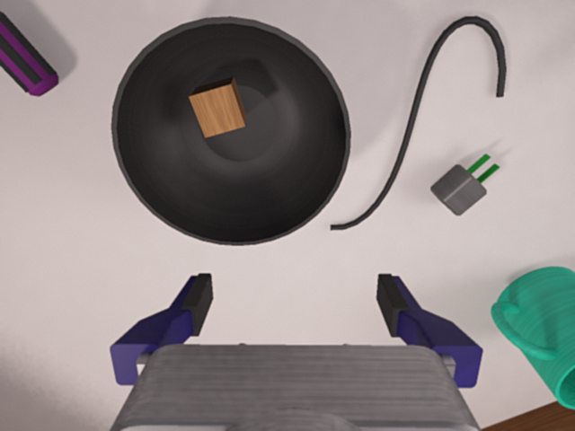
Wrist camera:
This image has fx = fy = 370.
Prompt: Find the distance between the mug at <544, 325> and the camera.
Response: 317 mm

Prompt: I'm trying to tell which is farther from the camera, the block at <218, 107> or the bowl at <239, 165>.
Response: the bowl

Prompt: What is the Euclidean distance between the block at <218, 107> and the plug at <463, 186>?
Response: 186 mm

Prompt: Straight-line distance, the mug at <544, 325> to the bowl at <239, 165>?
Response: 293 mm

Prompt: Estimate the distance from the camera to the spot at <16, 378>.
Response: 386 mm

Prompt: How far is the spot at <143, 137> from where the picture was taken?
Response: 236 mm

